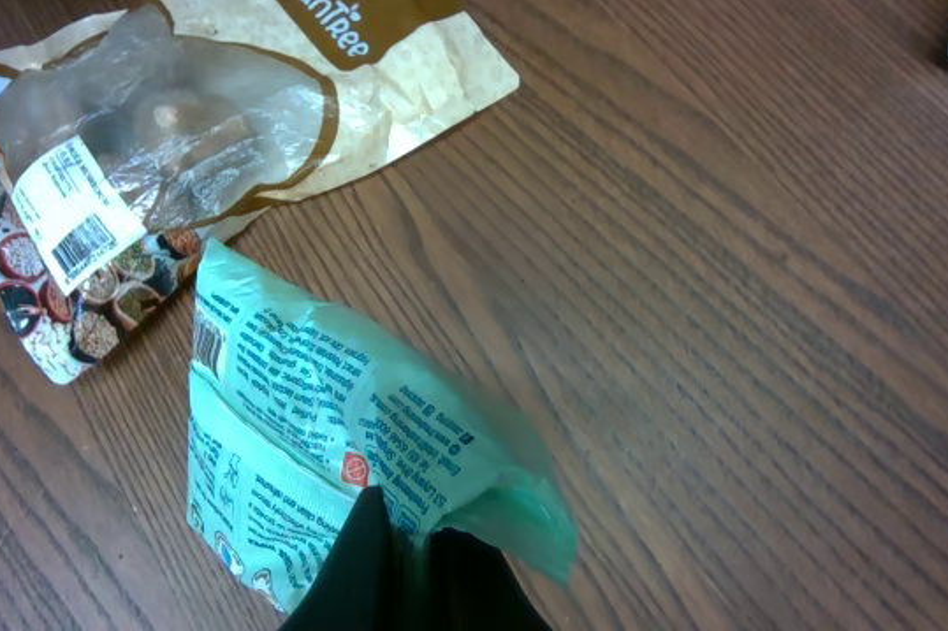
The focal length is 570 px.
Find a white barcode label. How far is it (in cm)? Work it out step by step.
Position in the image: (81, 224)
Opposite edges: (34, 239), (110, 185)
Apparent size = √((110 - 34)² + (239 - 185)²) = 93 px
Physical size ≈ 3.6 cm
Depth = focal length × physical size / apparent size = 570 × 3.6 / 93 = 22.1 cm
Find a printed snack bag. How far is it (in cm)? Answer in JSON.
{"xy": [190, 111], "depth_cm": 22.3}
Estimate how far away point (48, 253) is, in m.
0.213
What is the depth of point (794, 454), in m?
0.202
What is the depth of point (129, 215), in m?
0.213
